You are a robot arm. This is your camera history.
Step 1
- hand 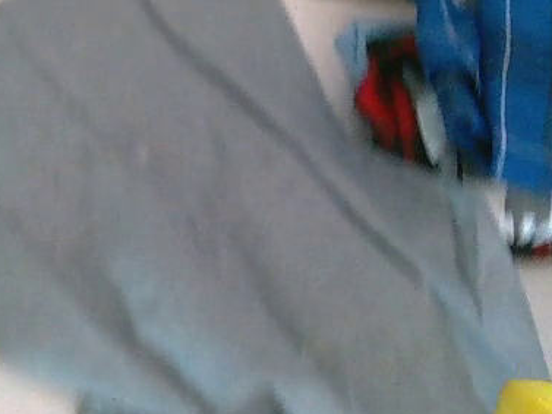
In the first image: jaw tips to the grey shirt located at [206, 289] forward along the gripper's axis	25.6 cm
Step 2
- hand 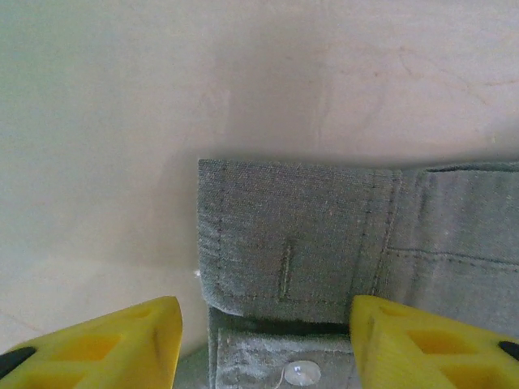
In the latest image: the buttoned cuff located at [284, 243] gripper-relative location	0.5 cm to the right, 2.1 cm up, 0.5 cm forward
